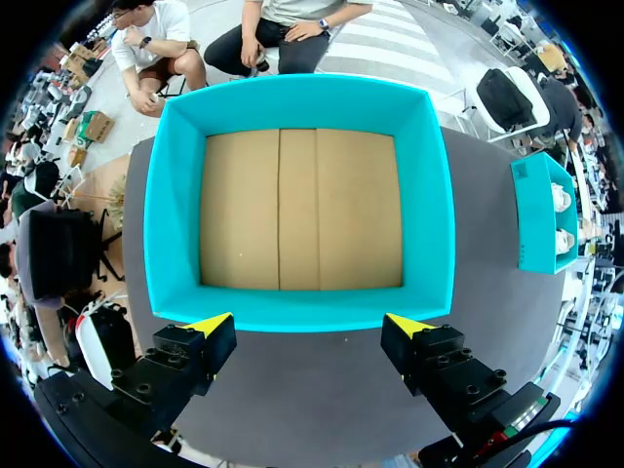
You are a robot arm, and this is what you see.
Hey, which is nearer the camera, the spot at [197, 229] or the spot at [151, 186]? spot at [151, 186]
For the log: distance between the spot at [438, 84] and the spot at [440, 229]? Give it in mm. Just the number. 1752
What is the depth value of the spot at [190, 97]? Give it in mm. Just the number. 198
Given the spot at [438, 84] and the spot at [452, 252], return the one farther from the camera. spot at [438, 84]
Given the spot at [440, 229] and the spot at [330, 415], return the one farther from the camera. spot at [330, 415]
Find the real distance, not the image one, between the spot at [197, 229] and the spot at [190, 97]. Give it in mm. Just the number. 221
